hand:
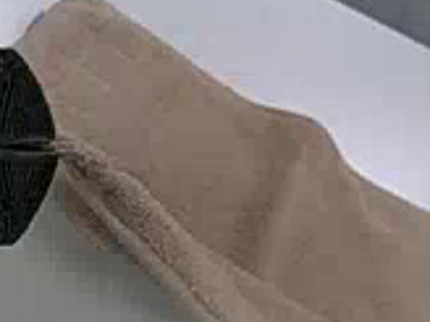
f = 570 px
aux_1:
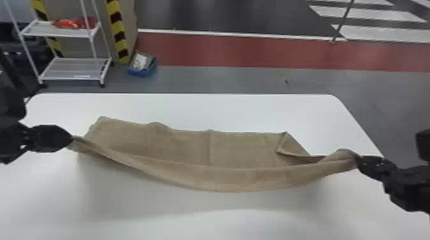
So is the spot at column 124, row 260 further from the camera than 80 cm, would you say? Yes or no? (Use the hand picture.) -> no
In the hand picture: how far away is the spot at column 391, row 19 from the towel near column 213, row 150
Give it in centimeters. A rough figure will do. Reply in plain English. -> I'd say 182 cm.
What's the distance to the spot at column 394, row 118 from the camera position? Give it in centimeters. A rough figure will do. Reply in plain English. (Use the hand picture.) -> Roughly 52 cm.
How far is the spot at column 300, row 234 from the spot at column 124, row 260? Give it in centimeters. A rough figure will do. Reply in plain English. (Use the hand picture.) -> ~13 cm
